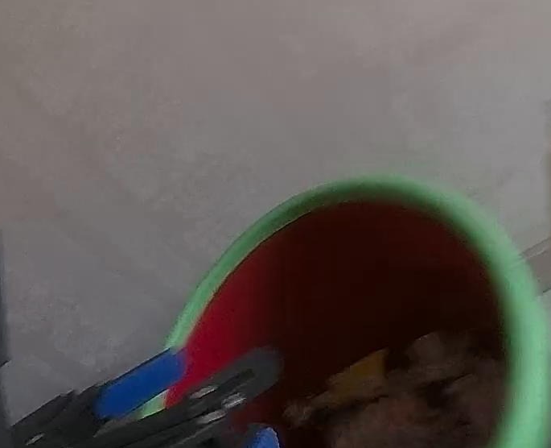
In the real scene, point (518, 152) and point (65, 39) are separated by 49.1 cm, point to point.
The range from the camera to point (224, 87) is 44.7 cm.
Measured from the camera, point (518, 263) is 20.1 cm away.
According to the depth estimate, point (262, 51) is 42.8 cm from the camera.
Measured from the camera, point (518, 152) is 52.0 cm away.
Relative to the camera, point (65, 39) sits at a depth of 39.3 cm.
